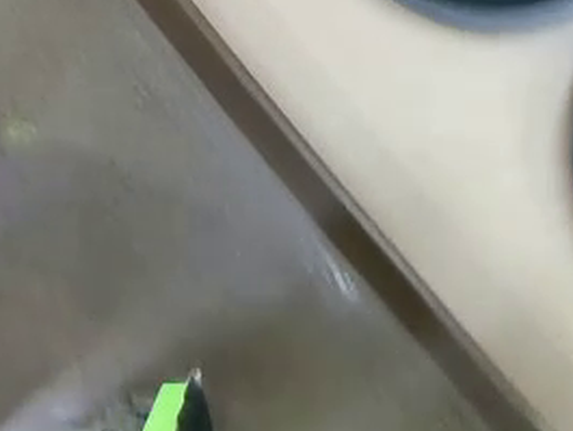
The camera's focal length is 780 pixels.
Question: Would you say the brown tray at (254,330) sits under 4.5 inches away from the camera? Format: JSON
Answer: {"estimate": false}

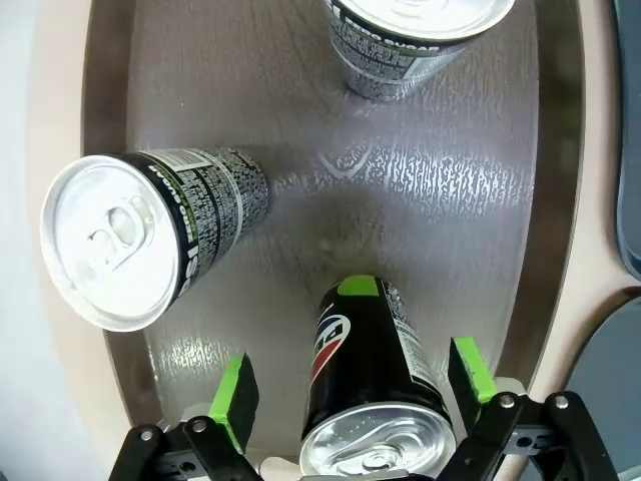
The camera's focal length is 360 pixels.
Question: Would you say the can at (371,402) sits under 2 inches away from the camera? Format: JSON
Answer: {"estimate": false}

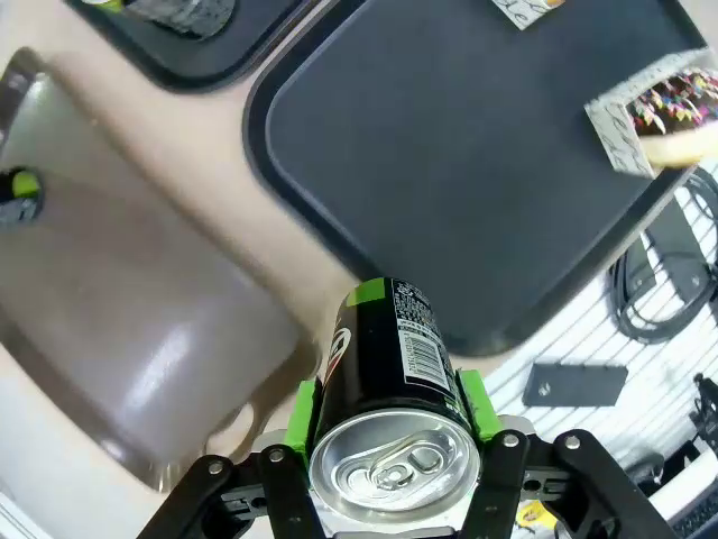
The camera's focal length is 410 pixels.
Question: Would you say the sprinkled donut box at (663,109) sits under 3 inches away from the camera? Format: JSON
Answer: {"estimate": false}

